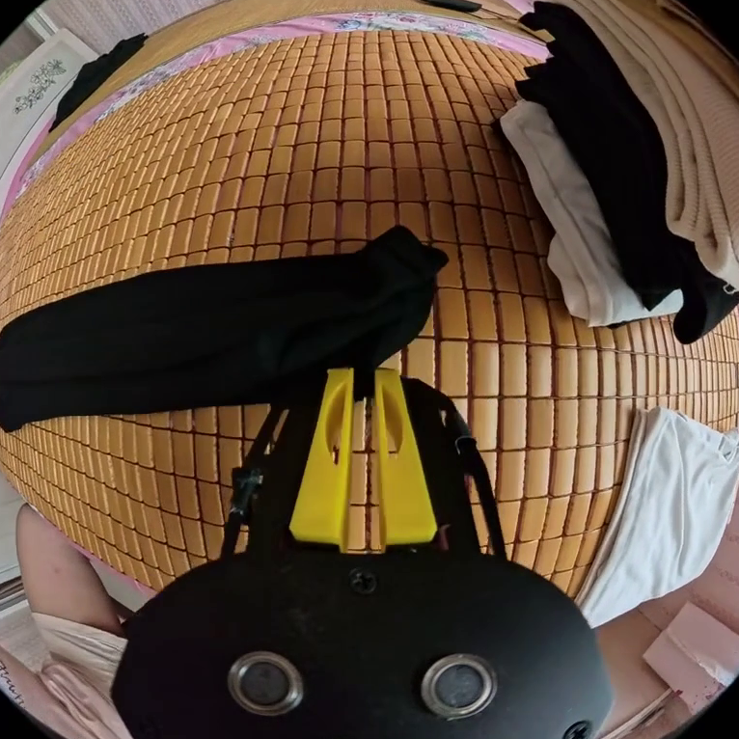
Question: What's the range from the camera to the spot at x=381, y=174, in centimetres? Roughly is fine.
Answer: 23 centimetres

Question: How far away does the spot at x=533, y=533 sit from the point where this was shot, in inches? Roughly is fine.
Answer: 8 inches

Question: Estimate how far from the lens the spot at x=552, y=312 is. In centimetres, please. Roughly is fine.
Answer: 21 centimetres

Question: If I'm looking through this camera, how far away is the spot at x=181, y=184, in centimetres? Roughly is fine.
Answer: 23 centimetres

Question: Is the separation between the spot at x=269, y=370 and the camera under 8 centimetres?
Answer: no

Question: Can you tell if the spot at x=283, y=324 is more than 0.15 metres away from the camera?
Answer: yes

